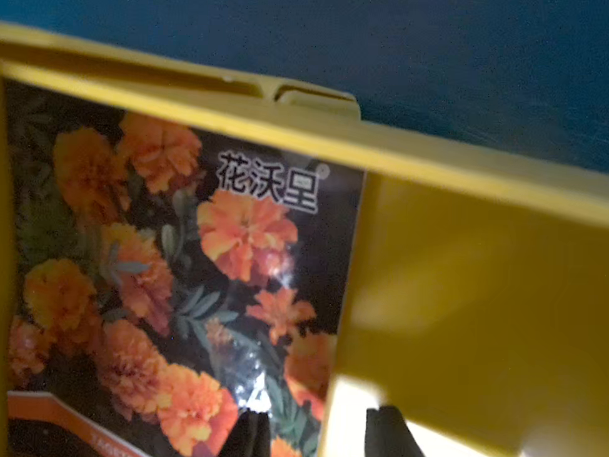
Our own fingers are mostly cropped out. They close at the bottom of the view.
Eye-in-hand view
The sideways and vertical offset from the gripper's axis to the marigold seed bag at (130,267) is 0.054 meters left and 0.022 meters up.
